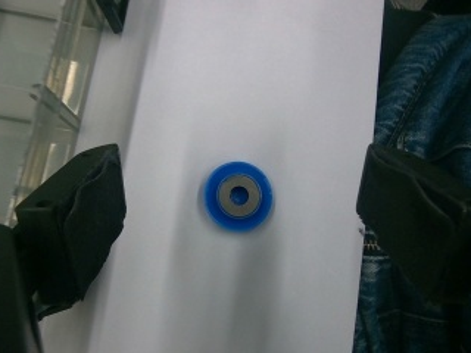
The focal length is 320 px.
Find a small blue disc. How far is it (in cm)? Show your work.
Pixel: (239, 191)
Endpoints: (239, 162), (239, 231)
Apparent size = 231 - 162 = 69 px
True size: about 2.9 cm
Distance = focal length * true size / apparent size = 320 * 2.9 / 69 = 13.4 cm
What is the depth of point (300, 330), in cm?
13.8
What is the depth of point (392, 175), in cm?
8.4
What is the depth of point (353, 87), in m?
0.155
